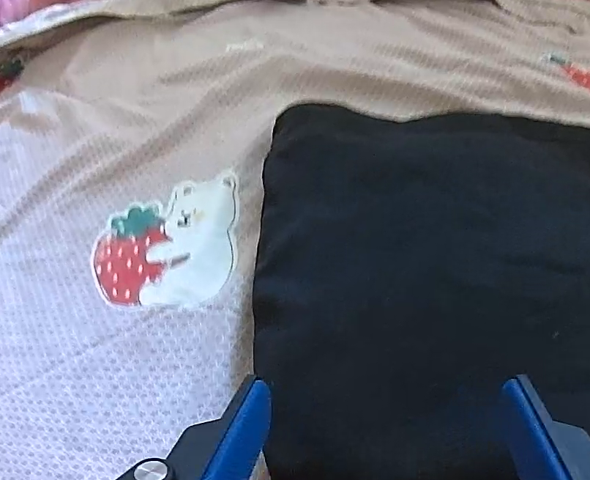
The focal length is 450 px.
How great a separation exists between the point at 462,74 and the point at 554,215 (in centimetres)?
18.2

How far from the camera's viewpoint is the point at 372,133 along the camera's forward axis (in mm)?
253

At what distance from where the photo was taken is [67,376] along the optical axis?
19.4 cm

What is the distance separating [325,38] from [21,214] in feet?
0.94

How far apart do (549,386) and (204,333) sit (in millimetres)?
156

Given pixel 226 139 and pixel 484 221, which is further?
pixel 226 139

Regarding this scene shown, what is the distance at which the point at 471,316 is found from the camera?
0.18m

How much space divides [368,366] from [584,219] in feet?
0.48

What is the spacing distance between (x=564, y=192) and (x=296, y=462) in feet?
0.66

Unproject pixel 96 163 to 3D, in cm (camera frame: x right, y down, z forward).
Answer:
(-13.8, -5.3, 28.8)

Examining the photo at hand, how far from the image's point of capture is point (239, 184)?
0.882 feet

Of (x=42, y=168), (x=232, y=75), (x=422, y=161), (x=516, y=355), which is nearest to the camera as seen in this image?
(x=516, y=355)

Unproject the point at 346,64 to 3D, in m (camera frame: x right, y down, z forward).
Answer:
(0.037, -0.140, 0.339)

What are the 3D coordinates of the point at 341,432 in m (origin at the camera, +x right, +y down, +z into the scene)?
(0.015, 0.069, 0.152)

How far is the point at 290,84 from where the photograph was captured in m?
0.33

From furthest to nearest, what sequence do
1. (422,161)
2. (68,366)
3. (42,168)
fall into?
(42,168), (422,161), (68,366)

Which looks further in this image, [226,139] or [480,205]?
[226,139]

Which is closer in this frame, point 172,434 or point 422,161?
point 172,434

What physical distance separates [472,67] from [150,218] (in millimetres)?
279

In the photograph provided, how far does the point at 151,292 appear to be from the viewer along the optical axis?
0.23 meters

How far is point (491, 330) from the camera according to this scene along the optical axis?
0.17m

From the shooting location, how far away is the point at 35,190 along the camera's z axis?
10.91 inches

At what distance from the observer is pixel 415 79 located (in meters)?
0.33
